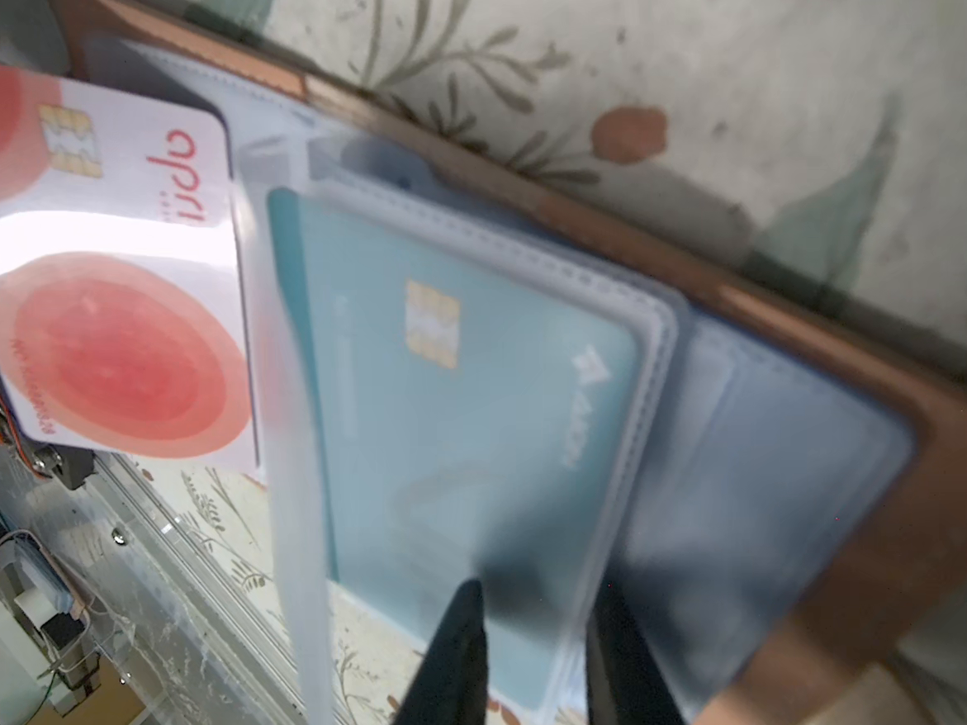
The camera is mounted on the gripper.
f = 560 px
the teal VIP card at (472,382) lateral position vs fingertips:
left: 0.8 centimetres
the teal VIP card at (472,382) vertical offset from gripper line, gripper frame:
up: 4.3 centimetres
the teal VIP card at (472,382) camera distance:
7.6 centimetres
